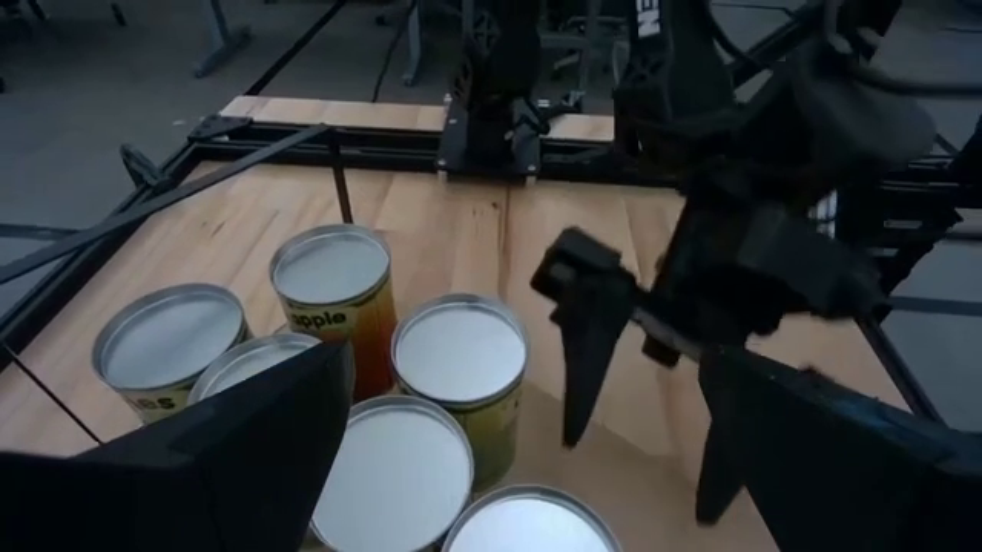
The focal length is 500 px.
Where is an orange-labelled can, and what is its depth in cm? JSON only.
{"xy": [332, 262], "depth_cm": 27.7}
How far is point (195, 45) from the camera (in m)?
3.25
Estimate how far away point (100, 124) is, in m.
2.46
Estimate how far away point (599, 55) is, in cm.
301.9
